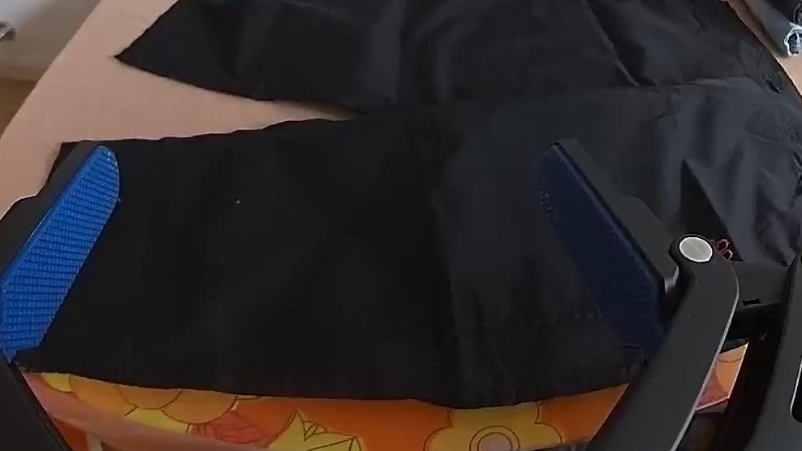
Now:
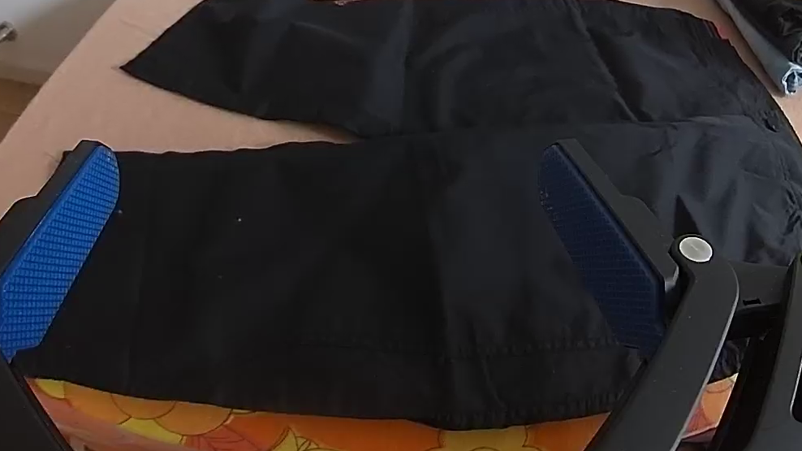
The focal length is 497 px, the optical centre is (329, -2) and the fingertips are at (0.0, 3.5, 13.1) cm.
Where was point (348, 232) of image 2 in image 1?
[349, 211]
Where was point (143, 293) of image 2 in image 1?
[144, 282]
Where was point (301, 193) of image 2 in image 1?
[301, 174]
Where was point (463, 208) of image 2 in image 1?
[464, 181]
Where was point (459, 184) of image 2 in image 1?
[461, 156]
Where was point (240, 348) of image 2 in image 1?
[243, 333]
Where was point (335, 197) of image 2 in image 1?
[335, 176]
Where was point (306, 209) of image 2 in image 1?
[306, 188]
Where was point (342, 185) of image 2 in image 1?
[341, 163]
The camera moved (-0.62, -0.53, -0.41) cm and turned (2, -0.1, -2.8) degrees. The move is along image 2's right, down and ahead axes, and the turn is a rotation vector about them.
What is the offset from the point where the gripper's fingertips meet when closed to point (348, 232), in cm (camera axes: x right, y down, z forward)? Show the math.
Match in image 1: (349, 211)
Lens distortion: too large to triangulate
Depth: about 28.6 cm
Right of the camera: about 1.2 cm
Down from the camera: about 14.6 cm
From the fingertips = (right, down, depth) - fingertips = (1.2, 14.6, 28.6) - (0.0, 3.5, 13.1) = (1.2, 11.1, 15.5) cm
Would closing now pinch that exact spot? no
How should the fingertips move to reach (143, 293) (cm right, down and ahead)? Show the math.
Match in image 1: (144, 282)
Lens distortion: significant, but it mostly cancels in the depth
With the camera's turn undone = (144, 282) rotated by (-2, 0.1, 2.8) degrees = (127, 296)
Parallax in x = 127 - 143 = -16 px
Pixels from centre = 127 - 329 = -202 px
Depth = (focal length * move right - pixels from centre * move ahead) / parallax = (497 * (-0.62) - (-202) * (-0.41)) / (-16) = (-308.14 - 82.82) / (-16) = -390.96 / (-16) = 24.4 cm
Right of the camera: about -11.1 cm
Down from the camera: about 17.6 cm
From the fingertips = (right, down, depth) - fingertips = (-11.1, 17.6, 24.4) - (0.0, 3.5, 13.1) = (-11.1, 14.1, 11.3) cm
Would closing now pinch that exact spot? no
